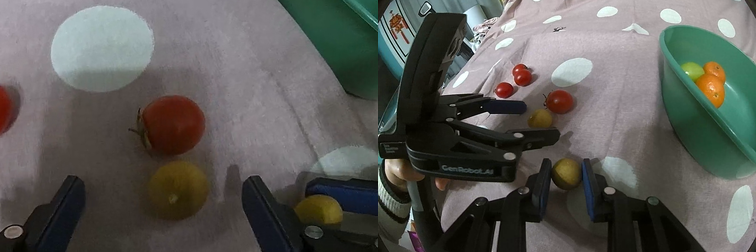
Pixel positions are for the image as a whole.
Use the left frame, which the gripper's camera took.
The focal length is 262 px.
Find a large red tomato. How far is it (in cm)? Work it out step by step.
Position in the image: (174, 123)
Edges: (144, 146), (196, 103)
Size in the image = √((196 - 144)² + (146 - 103)²) = 67 px
Actual size ≈ 3.3 cm
Distance from the camera = focal length × actual size / size in the image = 262 × 3.3 / 67 = 12.9 cm
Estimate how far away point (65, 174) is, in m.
0.12
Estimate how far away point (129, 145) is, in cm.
13.3
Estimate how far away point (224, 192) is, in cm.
12.7
